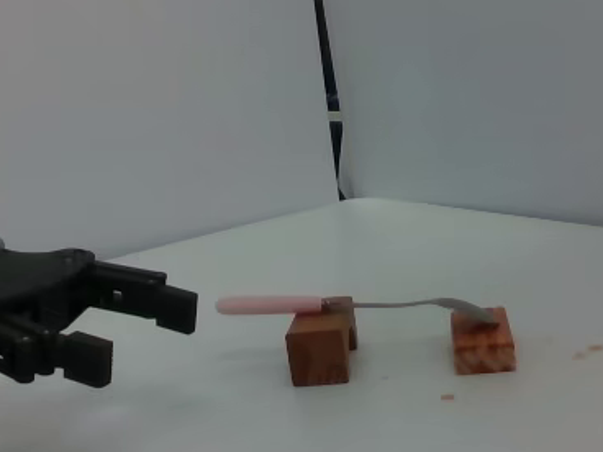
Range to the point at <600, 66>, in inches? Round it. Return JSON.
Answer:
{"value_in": 28}
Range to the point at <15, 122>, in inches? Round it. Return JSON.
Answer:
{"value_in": 33}
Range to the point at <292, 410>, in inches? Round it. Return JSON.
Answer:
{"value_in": 19}
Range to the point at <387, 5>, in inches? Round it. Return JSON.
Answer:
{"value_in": 36}
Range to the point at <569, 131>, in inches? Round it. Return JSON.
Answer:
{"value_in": 30}
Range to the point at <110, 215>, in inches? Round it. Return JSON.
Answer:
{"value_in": 35}
